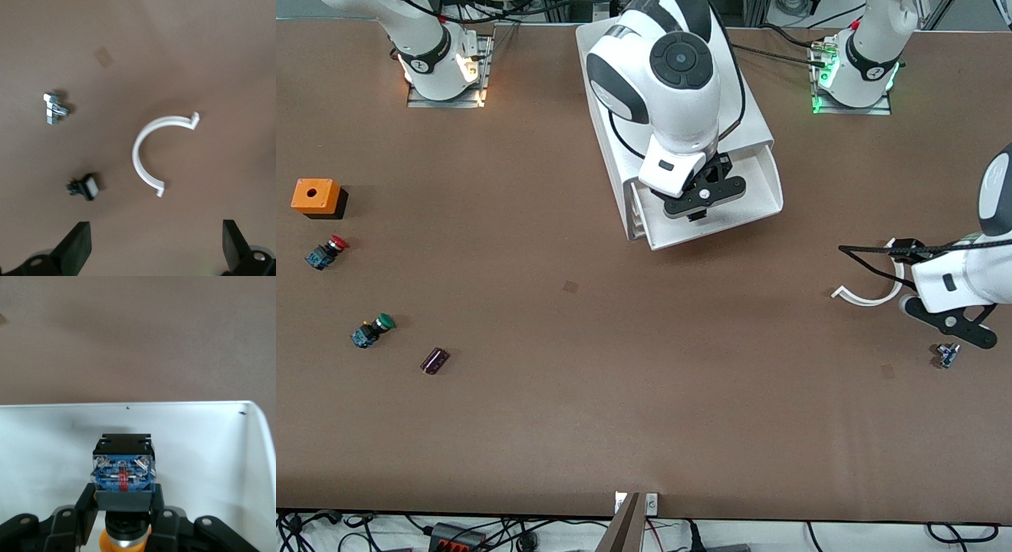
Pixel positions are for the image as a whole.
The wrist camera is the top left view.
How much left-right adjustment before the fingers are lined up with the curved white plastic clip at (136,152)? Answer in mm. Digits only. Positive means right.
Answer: -61
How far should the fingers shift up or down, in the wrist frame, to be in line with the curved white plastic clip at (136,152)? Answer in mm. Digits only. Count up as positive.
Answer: 14
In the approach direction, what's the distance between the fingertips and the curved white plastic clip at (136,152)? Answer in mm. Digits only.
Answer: 286
